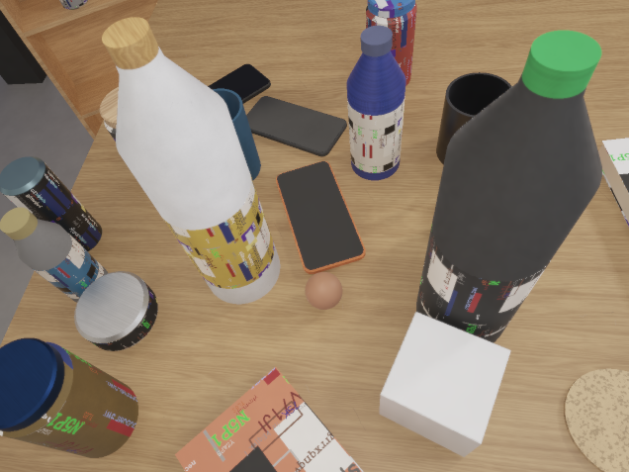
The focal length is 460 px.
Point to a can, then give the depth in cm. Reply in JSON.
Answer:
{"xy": [48, 199], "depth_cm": 48.9}

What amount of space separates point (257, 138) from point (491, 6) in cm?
43.0

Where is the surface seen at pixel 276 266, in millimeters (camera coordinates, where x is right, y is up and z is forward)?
(-43, -34, 516)

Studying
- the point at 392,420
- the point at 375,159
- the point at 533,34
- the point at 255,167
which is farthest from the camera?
the point at 533,34

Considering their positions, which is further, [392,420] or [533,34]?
[533,34]

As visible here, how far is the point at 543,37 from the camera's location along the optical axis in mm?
232

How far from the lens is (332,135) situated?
2.052 ft

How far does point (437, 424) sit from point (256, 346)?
200 millimetres

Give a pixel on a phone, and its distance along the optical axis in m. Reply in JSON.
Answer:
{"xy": [296, 126], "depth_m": 0.642}

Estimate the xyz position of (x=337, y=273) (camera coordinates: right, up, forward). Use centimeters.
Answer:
(2.5, -4.2, 52.4)

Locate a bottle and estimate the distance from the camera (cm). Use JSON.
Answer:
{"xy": [376, 107], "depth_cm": 48.6}

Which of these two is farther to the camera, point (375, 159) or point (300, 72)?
point (300, 72)

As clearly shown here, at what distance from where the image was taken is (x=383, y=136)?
1.712 feet

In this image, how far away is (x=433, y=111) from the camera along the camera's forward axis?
0.640m

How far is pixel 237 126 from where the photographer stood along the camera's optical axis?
0.529m

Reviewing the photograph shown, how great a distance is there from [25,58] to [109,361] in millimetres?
1944

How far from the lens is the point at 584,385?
0.435 metres

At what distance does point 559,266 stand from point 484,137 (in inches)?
11.76

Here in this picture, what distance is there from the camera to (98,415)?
389 millimetres

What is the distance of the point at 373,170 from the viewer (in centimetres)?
57.2
